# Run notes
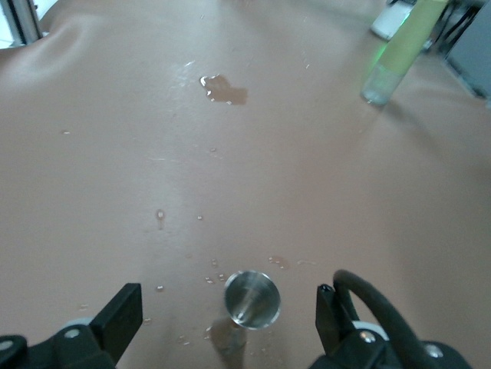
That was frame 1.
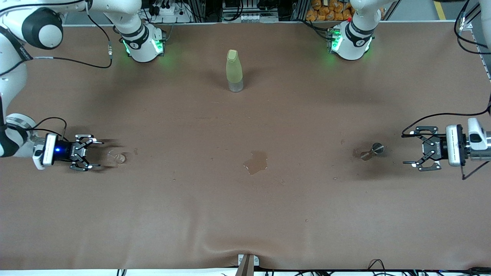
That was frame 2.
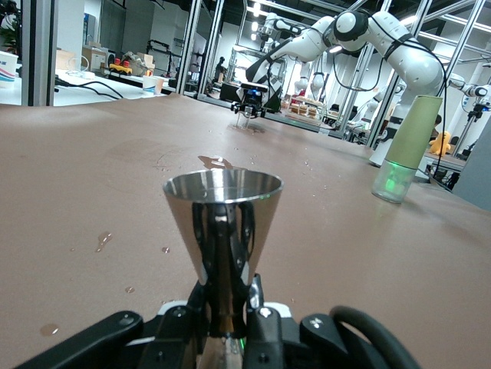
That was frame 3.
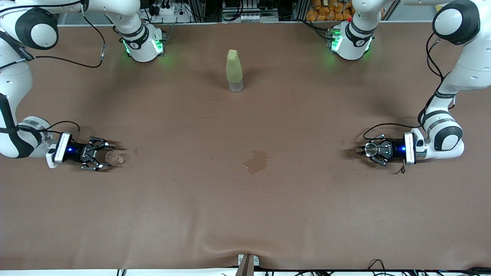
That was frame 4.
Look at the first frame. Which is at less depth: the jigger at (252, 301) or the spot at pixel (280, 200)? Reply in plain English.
Between the jigger at (252, 301) and the spot at pixel (280, 200), the one closer to the camera is the jigger at (252, 301).
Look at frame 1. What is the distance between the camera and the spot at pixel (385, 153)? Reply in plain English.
Measured from the camera, the spot at pixel (385, 153) is 61.7cm away.
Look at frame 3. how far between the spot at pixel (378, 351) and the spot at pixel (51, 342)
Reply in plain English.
A straight line from the spot at pixel (378, 351) to the spot at pixel (51, 342) would be 17.0cm long.
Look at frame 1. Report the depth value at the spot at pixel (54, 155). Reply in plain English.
The distance between the lens and the spot at pixel (54, 155) is 43.3cm.
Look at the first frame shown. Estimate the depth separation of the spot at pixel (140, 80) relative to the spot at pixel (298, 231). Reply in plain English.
Relative to the spot at pixel (298, 231), the spot at pixel (140, 80) is further back by 14.8cm.
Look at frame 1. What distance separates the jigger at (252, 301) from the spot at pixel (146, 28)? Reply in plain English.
The direct distance between the jigger at (252, 301) and the spot at pixel (146, 28) works out to 73.2cm.
